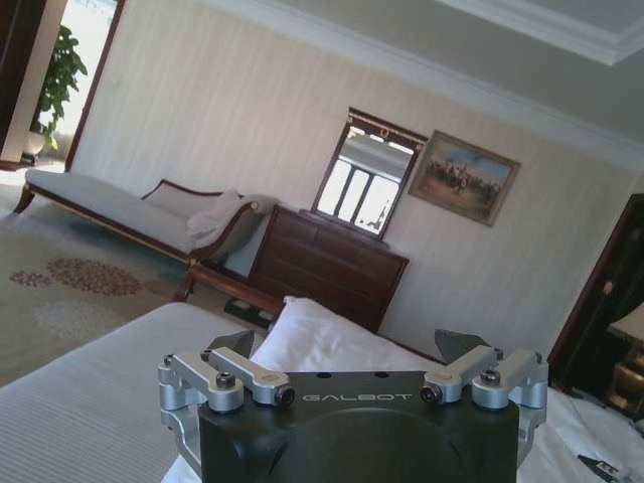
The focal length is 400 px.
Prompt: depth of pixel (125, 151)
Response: Approximately 3.768 meters.

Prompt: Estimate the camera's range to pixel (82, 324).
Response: Approximately 2.063 meters.

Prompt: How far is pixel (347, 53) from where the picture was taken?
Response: Approximately 3.497 meters.

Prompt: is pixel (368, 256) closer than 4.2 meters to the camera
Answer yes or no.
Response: Yes.

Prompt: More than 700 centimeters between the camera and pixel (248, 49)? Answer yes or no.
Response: No.

